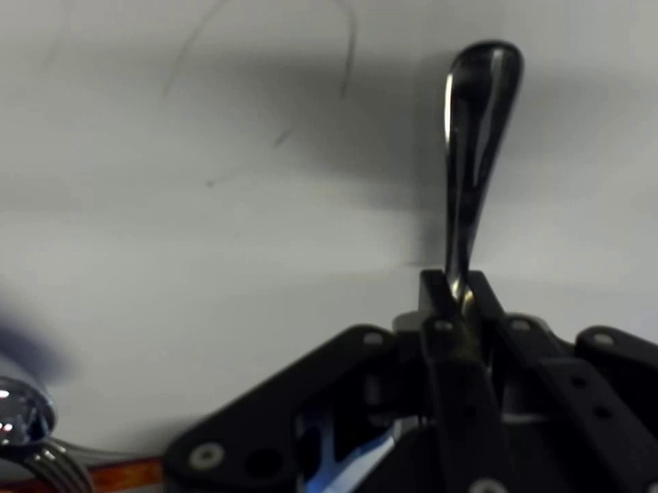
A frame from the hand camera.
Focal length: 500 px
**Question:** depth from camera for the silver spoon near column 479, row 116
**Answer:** The silver spoon near column 479, row 116 sits about 134 millimeters away.

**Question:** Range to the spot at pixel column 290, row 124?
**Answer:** 142 millimeters.

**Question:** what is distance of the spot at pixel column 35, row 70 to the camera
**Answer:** Around 128 millimeters.

